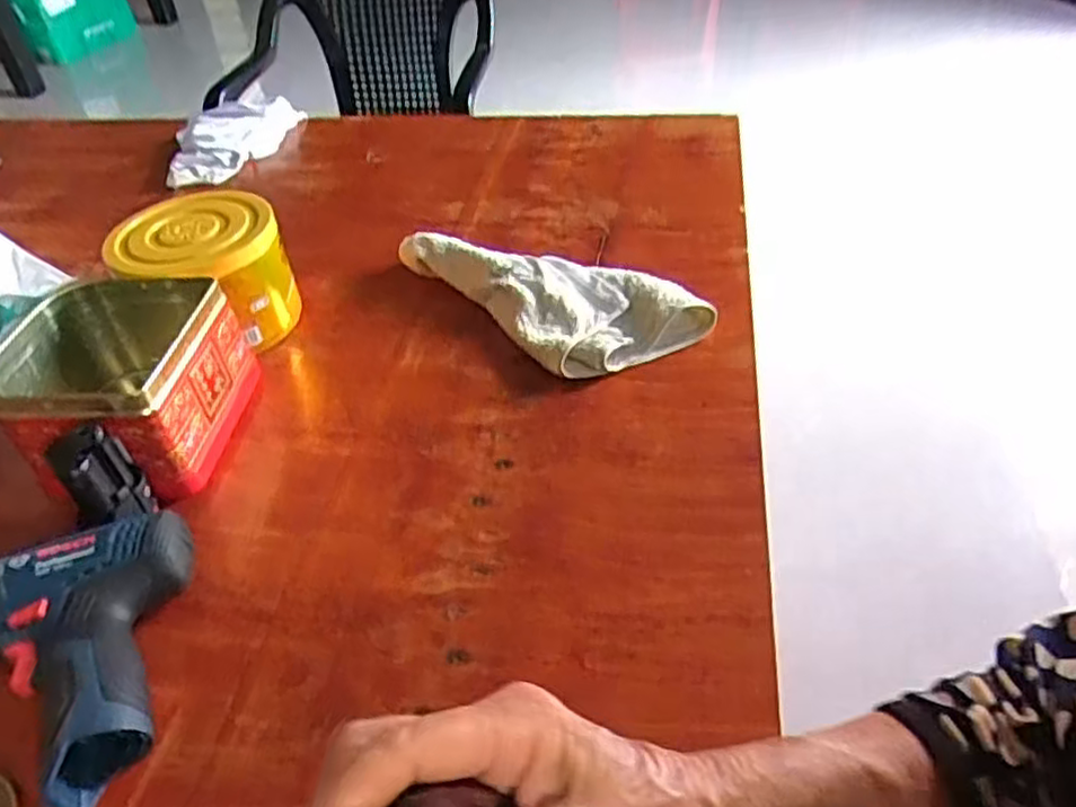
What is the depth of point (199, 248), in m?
0.631
